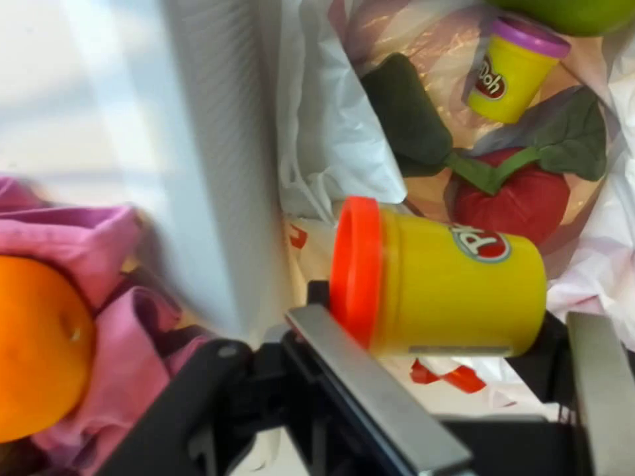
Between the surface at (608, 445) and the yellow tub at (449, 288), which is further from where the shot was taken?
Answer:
yellow tub at (449, 288)
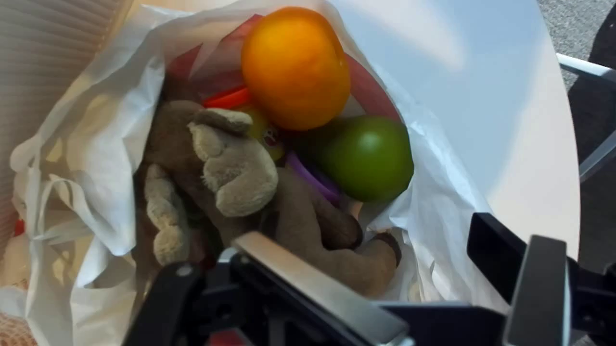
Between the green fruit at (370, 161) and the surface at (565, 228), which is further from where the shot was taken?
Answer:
surface at (565, 228)
